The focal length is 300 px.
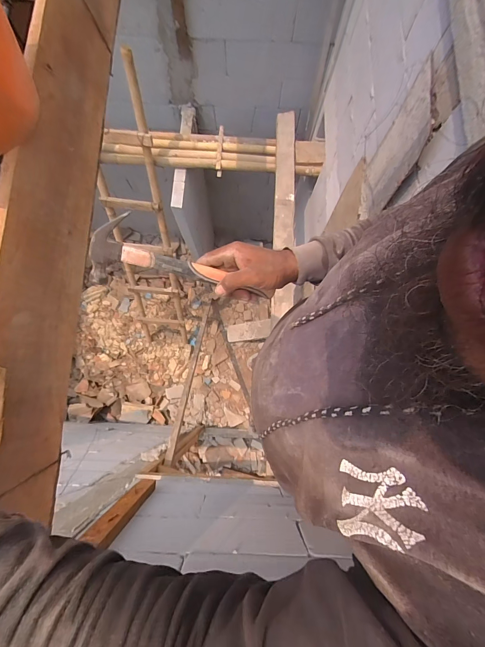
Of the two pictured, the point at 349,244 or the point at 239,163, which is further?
the point at 239,163

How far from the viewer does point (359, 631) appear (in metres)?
0.174

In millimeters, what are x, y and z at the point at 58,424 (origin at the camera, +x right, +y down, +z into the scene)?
(-288, 158, 465)

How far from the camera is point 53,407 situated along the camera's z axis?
0.455 metres

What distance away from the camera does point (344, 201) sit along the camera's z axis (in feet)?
4.285

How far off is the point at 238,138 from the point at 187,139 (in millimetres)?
343

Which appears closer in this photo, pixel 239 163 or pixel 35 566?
pixel 35 566

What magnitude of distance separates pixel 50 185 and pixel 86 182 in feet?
0.373

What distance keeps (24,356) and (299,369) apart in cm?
36.1

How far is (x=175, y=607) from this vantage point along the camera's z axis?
0.768 ft

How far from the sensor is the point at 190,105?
2.124 meters

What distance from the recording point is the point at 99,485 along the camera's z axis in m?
1.192

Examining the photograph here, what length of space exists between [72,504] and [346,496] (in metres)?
1.099

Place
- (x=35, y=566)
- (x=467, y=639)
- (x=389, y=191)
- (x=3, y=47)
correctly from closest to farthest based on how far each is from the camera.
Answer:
1. (x=467, y=639)
2. (x=35, y=566)
3. (x=3, y=47)
4. (x=389, y=191)

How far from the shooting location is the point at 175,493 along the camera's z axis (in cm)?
112.6

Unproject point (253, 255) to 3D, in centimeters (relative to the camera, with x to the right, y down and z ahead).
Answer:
(1.6, -9.9, 43.2)

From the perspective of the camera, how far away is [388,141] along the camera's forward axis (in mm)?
965

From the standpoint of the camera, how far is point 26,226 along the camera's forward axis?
0.403 metres

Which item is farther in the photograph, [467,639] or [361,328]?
[361,328]

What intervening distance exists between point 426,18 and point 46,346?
1.272 metres

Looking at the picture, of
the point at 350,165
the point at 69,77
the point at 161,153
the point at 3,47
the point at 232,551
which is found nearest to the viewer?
the point at 3,47

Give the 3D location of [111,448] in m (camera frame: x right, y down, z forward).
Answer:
(-0.855, 0.813, 1.928)

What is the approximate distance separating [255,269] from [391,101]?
0.956 meters
